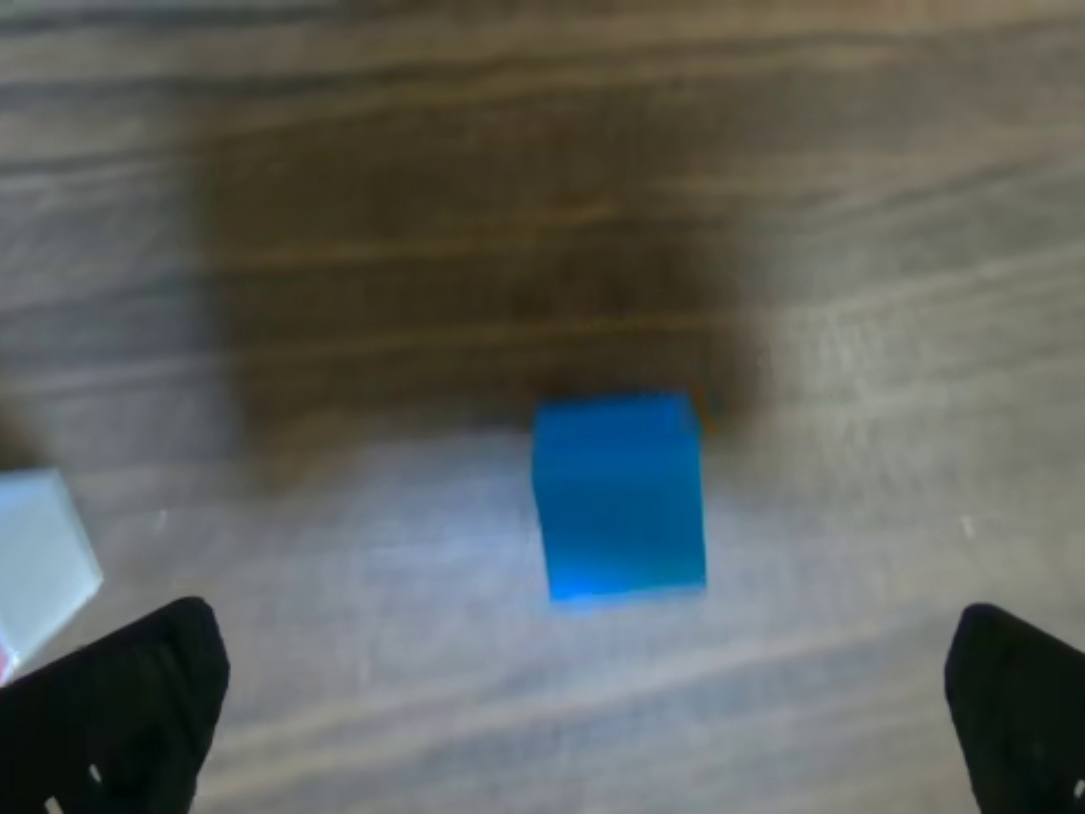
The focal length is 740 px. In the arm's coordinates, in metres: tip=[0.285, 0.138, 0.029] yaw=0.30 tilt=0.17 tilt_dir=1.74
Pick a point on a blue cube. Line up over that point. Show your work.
Blue cube: pixel (620, 498)
Spot straight below the gripper: (589, 566)
Error right in the image: about 0.005 m
Error up in the image: about 0.012 m
Image right, in the arm's axes = (cos(yaw), sin(yaw)) = (cos(0.30), sin(0.30)) = (0.955, 0.296)
Image up, in the arm's axes = (-sin(yaw), cos(yaw)) = (-0.296, 0.955)
Move = error right * image right + error up * image up = 0.005 * (0.955, 0.296) + 0.012 * (-0.296, 0.955) = (0.001, 0.013) m
New position = tip + move = (0.285, 0.138) + (0.001, 0.013) = (0.286, 0.151) m
Length of the move = sqrt(0.001^2 + 0.013^2) = 0.013 m
Already lined up (within 0.02 m)? 0.013 < 0.02, so yes
